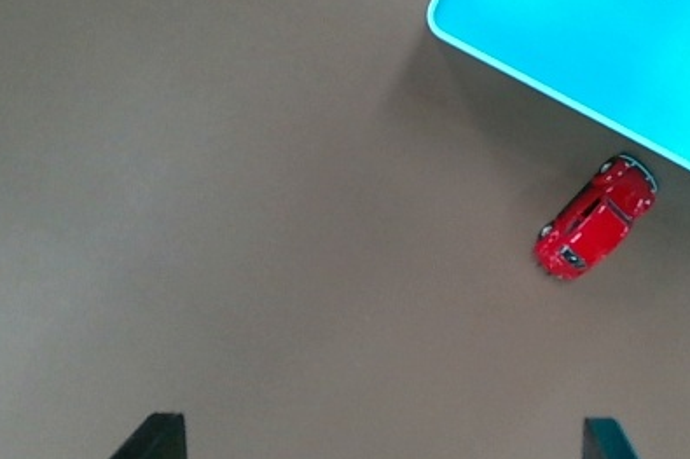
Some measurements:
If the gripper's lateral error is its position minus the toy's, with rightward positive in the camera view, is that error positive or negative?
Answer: Negative
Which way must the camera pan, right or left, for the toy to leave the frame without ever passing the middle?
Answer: Left
